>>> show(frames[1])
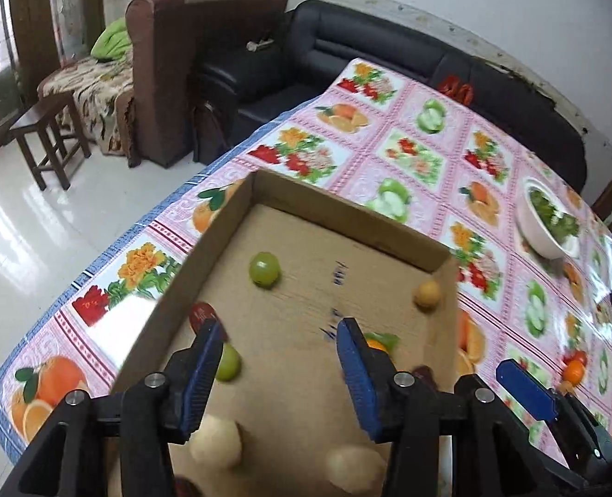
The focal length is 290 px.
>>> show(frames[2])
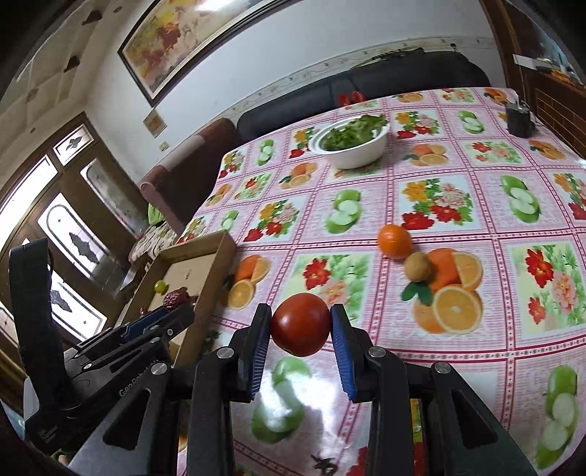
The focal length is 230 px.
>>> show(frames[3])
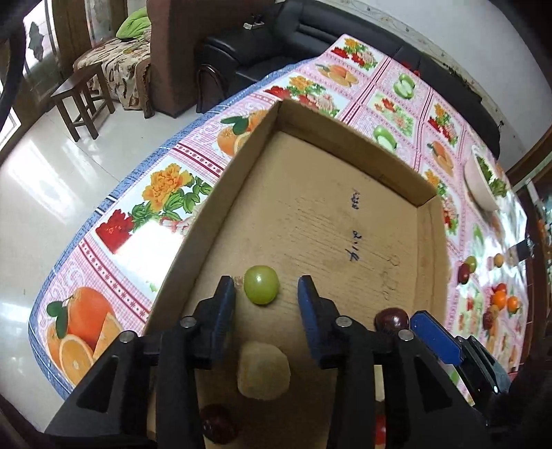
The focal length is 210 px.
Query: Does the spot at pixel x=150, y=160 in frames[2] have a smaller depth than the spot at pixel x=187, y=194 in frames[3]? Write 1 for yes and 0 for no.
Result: 0
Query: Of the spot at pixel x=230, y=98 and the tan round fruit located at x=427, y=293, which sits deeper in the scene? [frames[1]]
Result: the spot at pixel x=230, y=98
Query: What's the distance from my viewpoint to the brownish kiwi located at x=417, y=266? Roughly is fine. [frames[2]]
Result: 18 cm
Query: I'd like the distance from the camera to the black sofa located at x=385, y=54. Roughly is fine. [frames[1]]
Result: 113 cm
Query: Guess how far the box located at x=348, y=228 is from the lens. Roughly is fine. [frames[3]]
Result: 17 cm
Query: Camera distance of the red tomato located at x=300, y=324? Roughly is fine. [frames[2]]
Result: 11 cm
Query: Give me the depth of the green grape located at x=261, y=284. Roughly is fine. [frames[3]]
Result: 12 cm
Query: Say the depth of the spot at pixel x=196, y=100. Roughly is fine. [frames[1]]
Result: 113 cm
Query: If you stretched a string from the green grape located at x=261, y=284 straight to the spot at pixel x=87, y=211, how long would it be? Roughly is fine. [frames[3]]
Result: 126 cm
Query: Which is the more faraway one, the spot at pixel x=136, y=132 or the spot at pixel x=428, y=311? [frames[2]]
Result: the spot at pixel x=136, y=132
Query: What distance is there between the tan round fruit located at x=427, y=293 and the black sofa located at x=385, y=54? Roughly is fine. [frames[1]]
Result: 137 cm
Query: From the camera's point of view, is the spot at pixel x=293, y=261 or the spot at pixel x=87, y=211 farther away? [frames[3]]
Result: the spot at pixel x=87, y=211
